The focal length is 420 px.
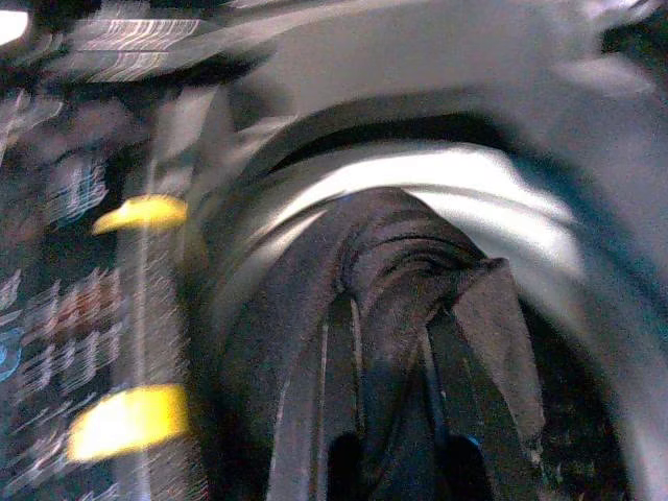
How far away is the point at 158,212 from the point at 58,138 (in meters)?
0.065

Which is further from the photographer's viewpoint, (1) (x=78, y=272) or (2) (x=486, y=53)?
(2) (x=486, y=53)

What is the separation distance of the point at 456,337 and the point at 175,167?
0.146 metres

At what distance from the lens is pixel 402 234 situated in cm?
11.7

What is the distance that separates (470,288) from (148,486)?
0.099m

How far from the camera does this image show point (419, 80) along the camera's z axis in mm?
298

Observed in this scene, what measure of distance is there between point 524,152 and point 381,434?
318 mm

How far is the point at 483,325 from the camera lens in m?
0.103

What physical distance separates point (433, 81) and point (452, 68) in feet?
0.050

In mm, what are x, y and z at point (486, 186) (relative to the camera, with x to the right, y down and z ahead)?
(131, -51, 363)

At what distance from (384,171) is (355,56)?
0.107 metres

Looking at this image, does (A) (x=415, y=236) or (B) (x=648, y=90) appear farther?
(B) (x=648, y=90)

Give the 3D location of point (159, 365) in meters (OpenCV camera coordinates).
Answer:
(-0.055, 0.038, 0.132)

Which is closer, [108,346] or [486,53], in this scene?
[108,346]

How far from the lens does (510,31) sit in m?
0.274

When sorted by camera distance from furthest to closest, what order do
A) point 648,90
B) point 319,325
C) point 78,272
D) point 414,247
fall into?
point 648,90 > point 78,272 > point 414,247 > point 319,325

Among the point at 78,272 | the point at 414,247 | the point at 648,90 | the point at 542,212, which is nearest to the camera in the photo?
the point at 414,247

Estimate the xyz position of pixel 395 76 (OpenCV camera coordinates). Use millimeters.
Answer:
(43, -118, 295)

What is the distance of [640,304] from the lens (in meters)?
0.314

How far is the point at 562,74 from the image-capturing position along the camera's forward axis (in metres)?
0.277

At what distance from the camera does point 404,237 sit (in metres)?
0.117

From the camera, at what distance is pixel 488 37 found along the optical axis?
27.6cm

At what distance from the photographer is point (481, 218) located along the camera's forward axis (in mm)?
374
